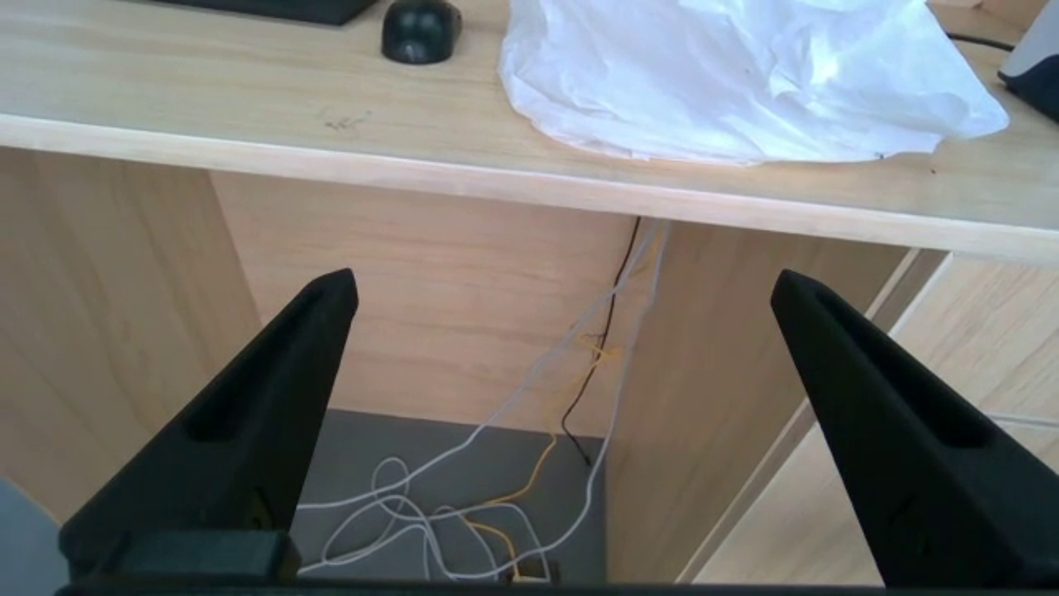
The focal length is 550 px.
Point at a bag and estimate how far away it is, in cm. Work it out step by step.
Location: (747, 67)
Edges: (503, 82), (982, 82)
Span in the image = 982 − 503 = 479 px
Physical span ≈ 23.4 cm
Depth = focal length × physical span ÷ span in the image = 550 × 23.4 ÷ 479 = 26.9 cm
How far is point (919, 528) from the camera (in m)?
0.08
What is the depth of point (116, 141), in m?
0.28
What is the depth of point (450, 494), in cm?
113.1
